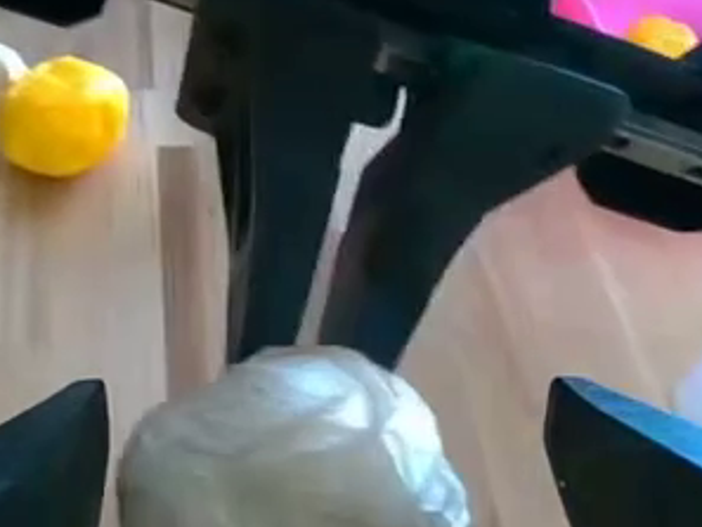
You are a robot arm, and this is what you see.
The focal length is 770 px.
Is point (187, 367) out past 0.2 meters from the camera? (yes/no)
yes
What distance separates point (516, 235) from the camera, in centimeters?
41.0 centimeters
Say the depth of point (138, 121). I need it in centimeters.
39.0 centimeters
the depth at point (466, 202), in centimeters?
13.7 centimeters
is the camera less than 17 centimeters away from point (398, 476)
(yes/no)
yes
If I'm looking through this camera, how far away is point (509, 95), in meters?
0.131 meters
